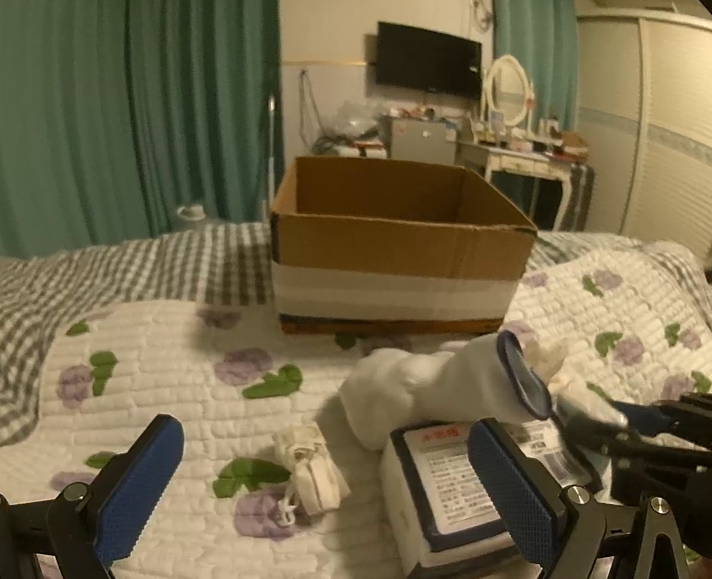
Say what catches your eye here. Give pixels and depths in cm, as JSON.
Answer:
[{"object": "small drawstring pouch", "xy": [311, 469], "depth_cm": 17.5}, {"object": "open-topped cardboard box", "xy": [397, 241], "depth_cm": 24.2}, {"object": "quilt", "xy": [169, 349], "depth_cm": 25.1}]

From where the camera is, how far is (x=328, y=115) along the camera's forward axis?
1.849 m

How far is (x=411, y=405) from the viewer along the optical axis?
0.184 meters

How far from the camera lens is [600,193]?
79.38 inches

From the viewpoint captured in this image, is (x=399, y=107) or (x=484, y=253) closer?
(x=484, y=253)

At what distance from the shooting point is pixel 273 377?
0.245 m

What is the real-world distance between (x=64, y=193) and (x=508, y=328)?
1.448m

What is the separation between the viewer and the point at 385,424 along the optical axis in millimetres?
189

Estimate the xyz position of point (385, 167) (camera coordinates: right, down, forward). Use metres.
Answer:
(0.036, -0.143, 0.386)

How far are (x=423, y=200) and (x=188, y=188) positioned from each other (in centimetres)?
189.8

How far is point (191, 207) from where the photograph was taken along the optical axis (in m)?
1.377

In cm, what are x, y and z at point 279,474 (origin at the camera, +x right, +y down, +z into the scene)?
(-4.6, 11.4, 18.8)

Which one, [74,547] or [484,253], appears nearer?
[74,547]

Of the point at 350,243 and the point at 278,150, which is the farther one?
the point at 278,150

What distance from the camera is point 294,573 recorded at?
13.2cm

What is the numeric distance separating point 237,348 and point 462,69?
225.9 centimetres

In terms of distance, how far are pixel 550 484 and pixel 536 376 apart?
4.19 inches

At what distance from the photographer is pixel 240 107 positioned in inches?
69.16
